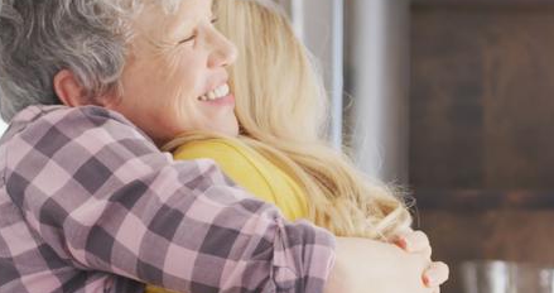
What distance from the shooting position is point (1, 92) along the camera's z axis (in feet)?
4.01

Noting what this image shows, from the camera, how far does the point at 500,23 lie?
2.37m

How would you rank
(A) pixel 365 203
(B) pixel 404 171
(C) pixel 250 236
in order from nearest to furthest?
1. (C) pixel 250 236
2. (A) pixel 365 203
3. (B) pixel 404 171

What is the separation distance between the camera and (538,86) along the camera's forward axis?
2371mm

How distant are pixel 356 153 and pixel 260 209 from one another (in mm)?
1090

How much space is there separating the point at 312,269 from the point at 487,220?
1.40 metres

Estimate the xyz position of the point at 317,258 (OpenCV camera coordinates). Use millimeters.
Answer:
(31, 86, 1009)

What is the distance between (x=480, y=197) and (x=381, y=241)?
970mm

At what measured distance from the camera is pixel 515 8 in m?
2.29

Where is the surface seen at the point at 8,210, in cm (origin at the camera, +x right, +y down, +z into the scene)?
(-22, 5, 110)

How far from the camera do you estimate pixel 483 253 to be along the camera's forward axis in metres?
2.35

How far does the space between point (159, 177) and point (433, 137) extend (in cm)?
139

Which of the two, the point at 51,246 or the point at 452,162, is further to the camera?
the point at 452,162

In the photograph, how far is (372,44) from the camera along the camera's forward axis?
2.05 meters

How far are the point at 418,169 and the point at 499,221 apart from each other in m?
0.17

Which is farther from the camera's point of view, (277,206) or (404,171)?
(404,171)

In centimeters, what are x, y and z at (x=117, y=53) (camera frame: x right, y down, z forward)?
(-14, -8, 114)

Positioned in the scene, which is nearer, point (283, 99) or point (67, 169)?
point (67, 169)

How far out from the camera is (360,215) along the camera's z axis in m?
1.15

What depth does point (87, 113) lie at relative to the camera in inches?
42.4

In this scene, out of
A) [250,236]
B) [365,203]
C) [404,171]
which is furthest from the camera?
[404,171]

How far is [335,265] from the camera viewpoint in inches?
40.6

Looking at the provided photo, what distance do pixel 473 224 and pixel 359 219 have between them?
1245mm
